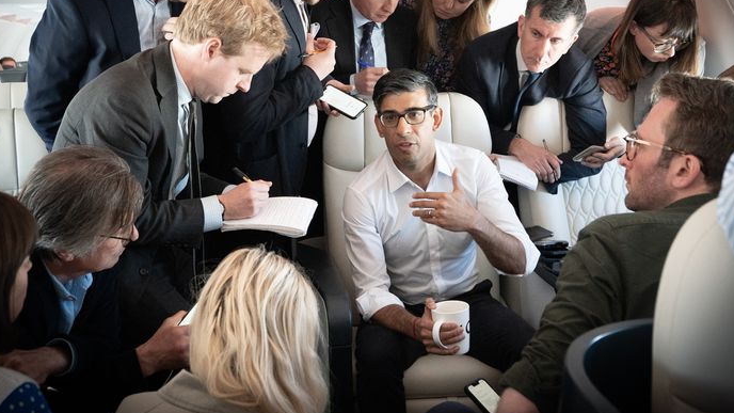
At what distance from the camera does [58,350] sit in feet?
5.86

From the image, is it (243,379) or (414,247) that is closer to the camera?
(243,379)

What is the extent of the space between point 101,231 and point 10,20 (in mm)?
3116

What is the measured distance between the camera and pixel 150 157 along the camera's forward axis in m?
2.28

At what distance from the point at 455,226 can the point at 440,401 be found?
53 cm

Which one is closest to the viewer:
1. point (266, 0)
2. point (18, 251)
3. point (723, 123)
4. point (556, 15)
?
point (18, 251)

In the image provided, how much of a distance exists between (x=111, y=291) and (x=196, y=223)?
0.35 meters

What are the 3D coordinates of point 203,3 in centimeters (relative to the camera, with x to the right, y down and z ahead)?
(-48, -59, 222)

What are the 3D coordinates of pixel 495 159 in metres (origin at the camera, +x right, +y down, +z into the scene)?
(0.50, -0.18, 2.95)

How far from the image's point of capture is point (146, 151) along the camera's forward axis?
7.31ft

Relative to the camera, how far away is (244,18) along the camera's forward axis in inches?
87.6

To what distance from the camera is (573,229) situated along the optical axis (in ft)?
10.5

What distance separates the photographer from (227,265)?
1.44m

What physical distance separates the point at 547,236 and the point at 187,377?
1809 millimetres

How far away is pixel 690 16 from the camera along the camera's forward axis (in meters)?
3.10

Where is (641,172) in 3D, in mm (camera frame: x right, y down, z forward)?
(635, -79, 1746)

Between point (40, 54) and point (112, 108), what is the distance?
644 mm

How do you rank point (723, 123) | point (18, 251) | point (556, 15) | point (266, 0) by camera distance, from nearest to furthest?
point (18, 251) < point (723, 123) < point (266, 0) < point (556, 15)

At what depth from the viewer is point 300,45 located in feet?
9.41

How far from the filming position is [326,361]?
5.59 feet

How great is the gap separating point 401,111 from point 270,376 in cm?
138

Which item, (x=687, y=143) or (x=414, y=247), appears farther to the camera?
(x=414, y=247)

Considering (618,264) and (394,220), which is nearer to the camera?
(618,264)
